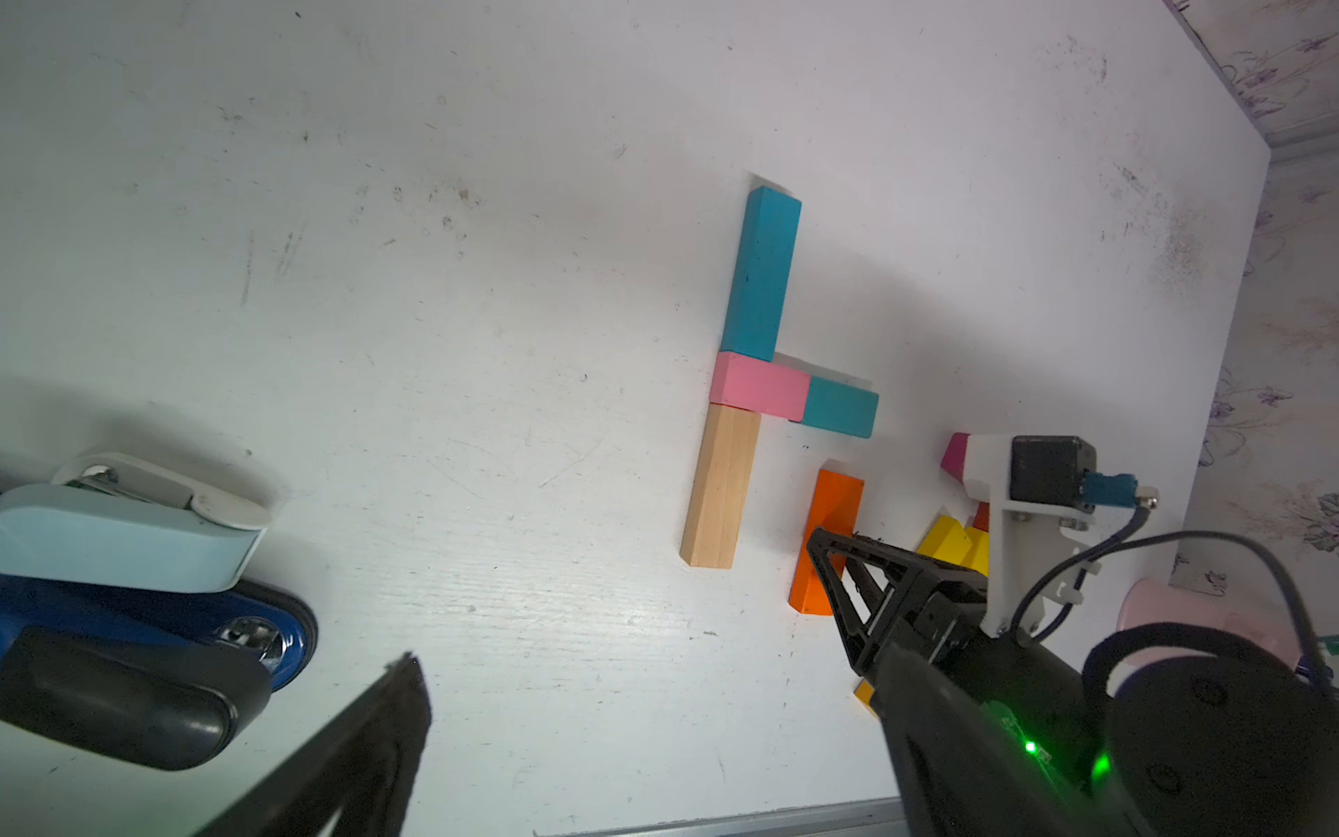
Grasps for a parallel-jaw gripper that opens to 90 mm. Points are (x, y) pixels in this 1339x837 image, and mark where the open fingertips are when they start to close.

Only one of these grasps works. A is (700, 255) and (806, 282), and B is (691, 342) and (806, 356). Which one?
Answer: B

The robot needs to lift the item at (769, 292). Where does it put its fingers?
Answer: [[774, 443], [792, 345]]

